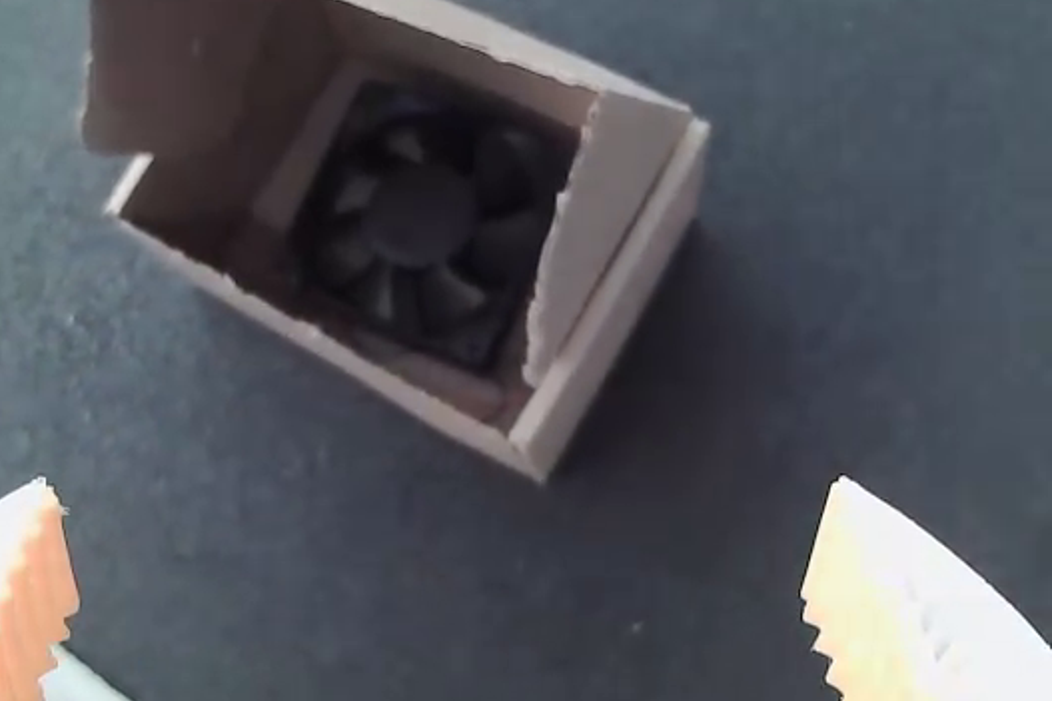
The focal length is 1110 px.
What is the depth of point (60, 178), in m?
0.493
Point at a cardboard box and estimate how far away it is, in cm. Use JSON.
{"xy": [238, 42], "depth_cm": 38.8}
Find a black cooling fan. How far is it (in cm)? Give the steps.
Position in the image: (424, 222)
Endpoints: (385, 333), (467, 108)
Size in pixels = sqrt((467 - 385)^2 + (333 - 108)^2) = 239 px
Real size: about 9.7 cm
Depth = focal length * real size / size in pixels = 1110 * 9.7 / 239 = 45.1 cm
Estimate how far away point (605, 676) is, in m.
0.398
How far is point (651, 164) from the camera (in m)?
0.337
